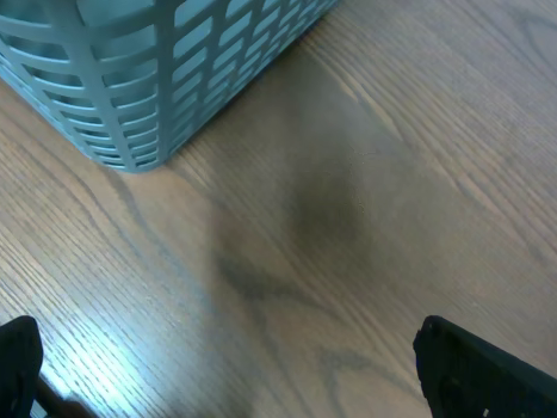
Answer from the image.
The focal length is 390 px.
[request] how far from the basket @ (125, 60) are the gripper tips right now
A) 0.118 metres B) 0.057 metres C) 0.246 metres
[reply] A
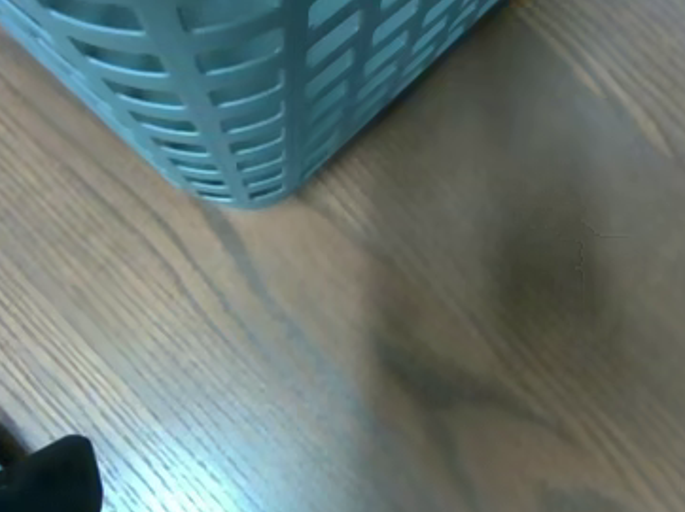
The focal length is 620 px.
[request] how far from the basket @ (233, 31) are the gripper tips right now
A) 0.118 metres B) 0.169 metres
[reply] A
